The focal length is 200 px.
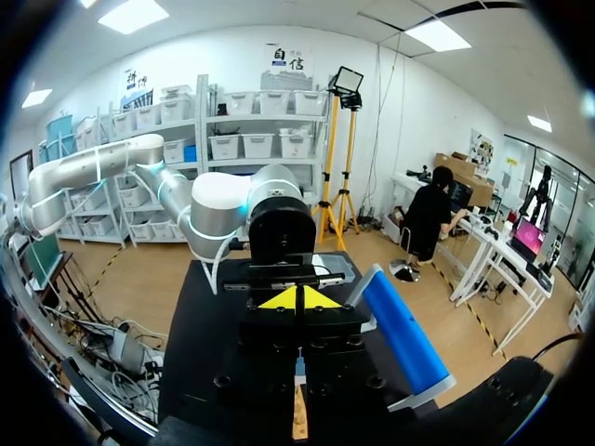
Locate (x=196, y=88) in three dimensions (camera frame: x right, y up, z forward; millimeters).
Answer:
(-938, 1153, 1289)

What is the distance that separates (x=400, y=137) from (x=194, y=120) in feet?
8.394

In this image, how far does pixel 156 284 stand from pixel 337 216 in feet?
7.545

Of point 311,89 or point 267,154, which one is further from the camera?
point 311,89

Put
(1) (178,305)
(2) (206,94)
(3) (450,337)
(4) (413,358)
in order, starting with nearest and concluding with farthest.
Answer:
1. (4) (413,358)
2. (1) (178,305)
3. (3) (450,337)
4. (2) (206,94)

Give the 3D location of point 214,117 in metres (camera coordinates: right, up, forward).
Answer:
(-0.776, 0.890, 1.460)

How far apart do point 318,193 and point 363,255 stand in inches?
34.03

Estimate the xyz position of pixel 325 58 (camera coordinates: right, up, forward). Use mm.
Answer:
(291, 1910, 1764)

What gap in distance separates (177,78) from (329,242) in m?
2.769

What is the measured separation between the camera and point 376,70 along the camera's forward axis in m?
1.891

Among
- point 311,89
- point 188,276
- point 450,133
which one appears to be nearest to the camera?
point 188,276

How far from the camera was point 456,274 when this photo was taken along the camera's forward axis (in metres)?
1.711

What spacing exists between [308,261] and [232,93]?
5.985ft

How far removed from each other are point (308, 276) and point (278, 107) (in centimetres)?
175.5

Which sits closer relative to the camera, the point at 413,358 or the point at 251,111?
the point at 413,358

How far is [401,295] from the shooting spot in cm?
155.2

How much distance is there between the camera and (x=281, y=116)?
1589 mm

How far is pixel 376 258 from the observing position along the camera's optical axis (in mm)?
2062

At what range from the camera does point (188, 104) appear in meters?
1.511

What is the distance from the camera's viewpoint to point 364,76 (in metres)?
1.924

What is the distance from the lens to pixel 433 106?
2.206 metres

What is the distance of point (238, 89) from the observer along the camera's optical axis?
179.3 centimetres

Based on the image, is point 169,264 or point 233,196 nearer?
point 233,196
